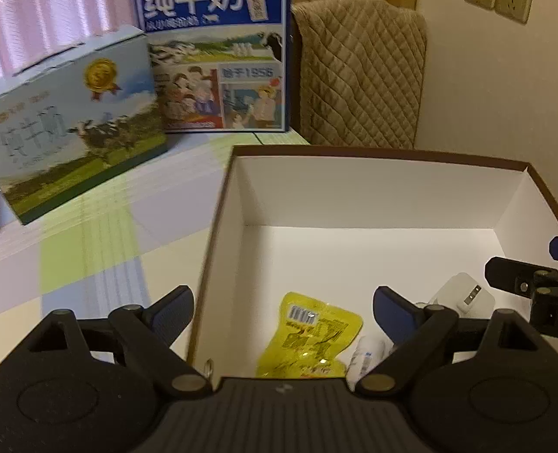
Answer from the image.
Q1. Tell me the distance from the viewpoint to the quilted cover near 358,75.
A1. About 24.6 inches.

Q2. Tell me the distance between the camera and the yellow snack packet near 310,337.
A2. About 11.3 inches.

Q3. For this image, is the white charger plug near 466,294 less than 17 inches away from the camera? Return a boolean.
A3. True

